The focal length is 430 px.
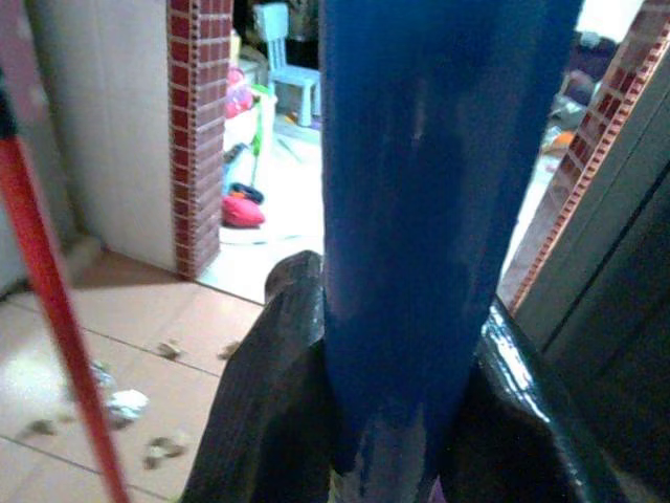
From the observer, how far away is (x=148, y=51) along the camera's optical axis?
0.94 meters

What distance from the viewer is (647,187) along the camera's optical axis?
0.82 meters

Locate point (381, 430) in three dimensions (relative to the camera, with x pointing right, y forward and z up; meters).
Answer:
(0.007, 0.061, -0.027)

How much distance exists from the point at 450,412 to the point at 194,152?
106.5cm

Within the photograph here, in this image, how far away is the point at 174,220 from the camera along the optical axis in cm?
115.3

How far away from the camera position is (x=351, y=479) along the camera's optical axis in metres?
0.07

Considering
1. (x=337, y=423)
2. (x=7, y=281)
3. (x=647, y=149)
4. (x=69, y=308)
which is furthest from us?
(x=7, y=281)

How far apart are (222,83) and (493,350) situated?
112.6cm

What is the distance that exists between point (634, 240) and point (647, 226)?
36 millimetres

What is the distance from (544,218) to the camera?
1000 millimetres

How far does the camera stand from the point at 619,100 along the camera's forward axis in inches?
32.58

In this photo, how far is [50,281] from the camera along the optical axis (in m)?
0.31

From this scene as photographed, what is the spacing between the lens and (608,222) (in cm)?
88.3

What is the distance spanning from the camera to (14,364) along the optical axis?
92.7 centimetres

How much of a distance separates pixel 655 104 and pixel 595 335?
1.635 feet

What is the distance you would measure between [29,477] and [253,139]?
41.87 inches

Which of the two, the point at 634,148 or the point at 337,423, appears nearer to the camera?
the point at 337,423

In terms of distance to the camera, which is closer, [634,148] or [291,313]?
[291,313]

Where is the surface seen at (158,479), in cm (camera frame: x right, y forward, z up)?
(-33.5, 80.0, -44.2)

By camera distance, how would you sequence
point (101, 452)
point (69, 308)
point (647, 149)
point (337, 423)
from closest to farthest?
1. point (337, 423)
2. point (69, 308)
3. point (101, 452)
4. point (647, 149)

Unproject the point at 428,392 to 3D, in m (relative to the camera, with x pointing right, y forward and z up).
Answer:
(0.013, 0.058, -0.020)

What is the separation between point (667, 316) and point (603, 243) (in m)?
0.18

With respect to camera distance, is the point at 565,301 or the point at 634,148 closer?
the point at 634,148
